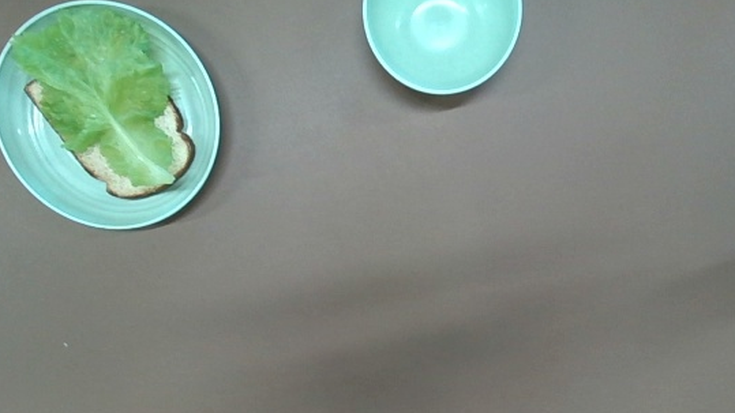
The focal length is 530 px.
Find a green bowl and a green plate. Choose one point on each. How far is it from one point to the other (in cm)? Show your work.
Green bowl: at (441, 19), depth ≈ 48.3 cm
Green plate: at (18, 154), depth ≈ 47.6 cm
Gap in the image plane ≈ 40.5 cm
Depth gap = 48.3 - 47.6 = 0.7 cm
Straight-line distance = √(gap in the image plane² + depth gap²) = √(40.5² + 0.7²) = 40.5 cm
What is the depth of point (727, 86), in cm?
51.6
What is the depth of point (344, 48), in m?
0.49
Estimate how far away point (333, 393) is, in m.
0.56
